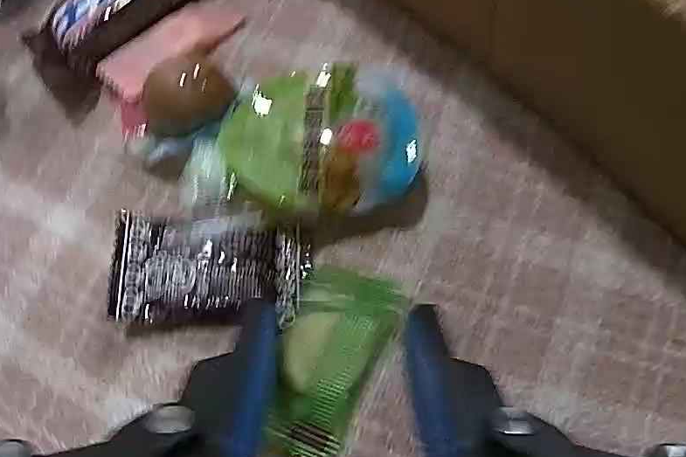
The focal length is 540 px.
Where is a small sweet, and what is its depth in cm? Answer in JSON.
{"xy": [188, 93], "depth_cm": 14.6}
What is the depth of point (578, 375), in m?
0.118
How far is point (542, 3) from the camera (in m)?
0.114
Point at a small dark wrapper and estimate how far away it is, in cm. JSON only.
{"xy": [173, 270], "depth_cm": 12.9}
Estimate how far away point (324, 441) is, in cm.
11.4
